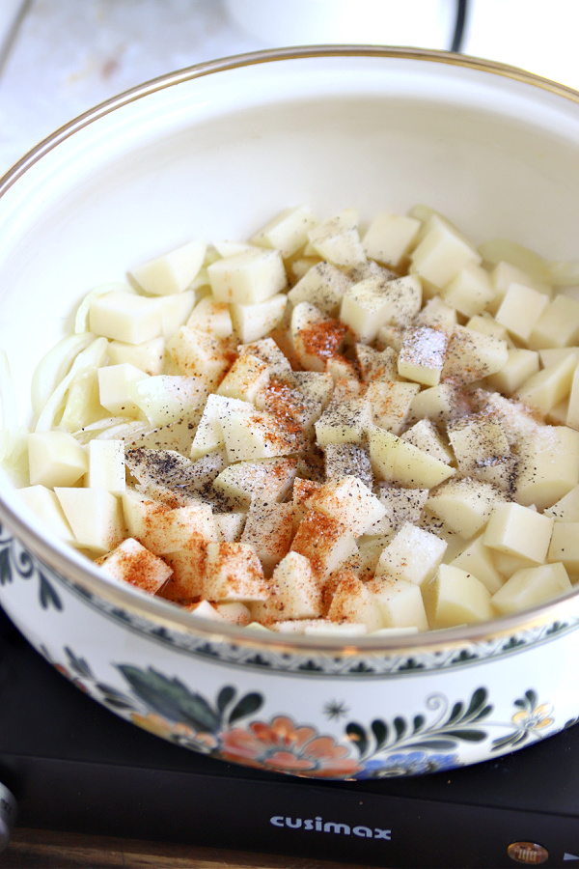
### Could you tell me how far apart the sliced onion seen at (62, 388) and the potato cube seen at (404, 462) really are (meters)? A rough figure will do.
0.13

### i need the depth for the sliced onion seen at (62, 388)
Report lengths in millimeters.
451

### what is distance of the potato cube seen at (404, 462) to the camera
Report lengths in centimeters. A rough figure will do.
44

